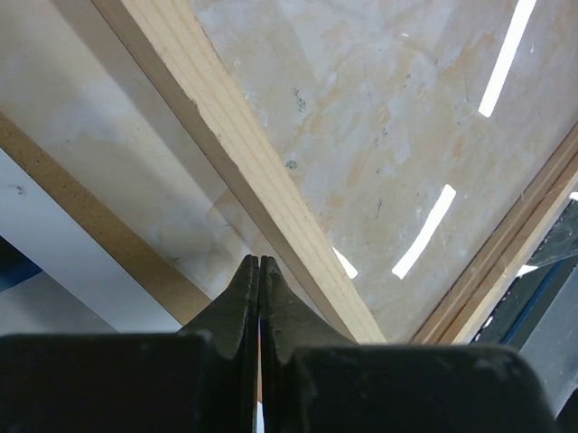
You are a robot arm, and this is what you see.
Input: Tell me: the spot at (299, 59) or the spot at (569, 378), which is nearer the camera? Answer in a sentence.
Output: Of the spot at (299, 59) and the spot at (569, 378), the one in front from the camera's view is the spot at (299, 59).
Input: Please identify which of the spot at (29, 327) and the spot at (497, 318) is nearest the camera. Answer in a sentence.
Output: Between the spot at (29, 327) and the spot at (497, 318), the one closer to the camera is the spot at (29, 327).
Input: Judge whether the spot at (197, 286) lies more than 4.4 in away from the camera. (yes/no)
Output: yes
Input: How far away does the spot at (228, 400) sit from the point where this was shot? Answer in a sentence.
Output: The distance from the camera to the spot at (228, 400) is 2 in.
Input: Estimate the distance that separates the spot at (299, 59) and the spot at (390, 348). Answer in a sentence.
Output: From the spot at (299, 59) to the spot at (390, 348) it is 5 in.
